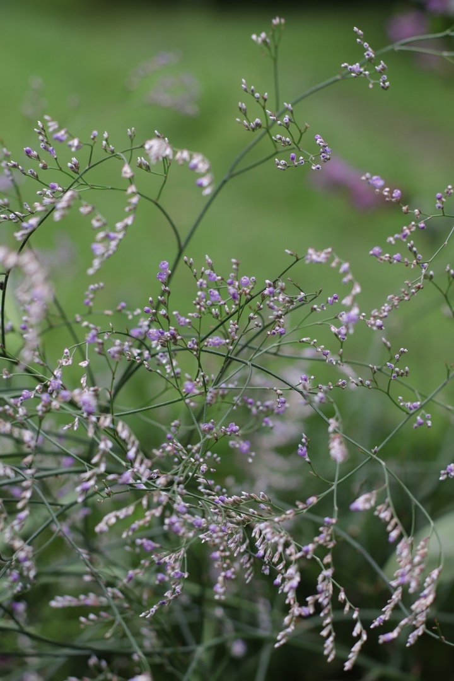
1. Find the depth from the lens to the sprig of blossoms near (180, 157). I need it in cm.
53.4
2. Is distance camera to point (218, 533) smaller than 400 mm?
no
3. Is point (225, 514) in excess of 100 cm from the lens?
no
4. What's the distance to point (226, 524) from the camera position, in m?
0.543
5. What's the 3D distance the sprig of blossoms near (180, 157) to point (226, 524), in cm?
19.5
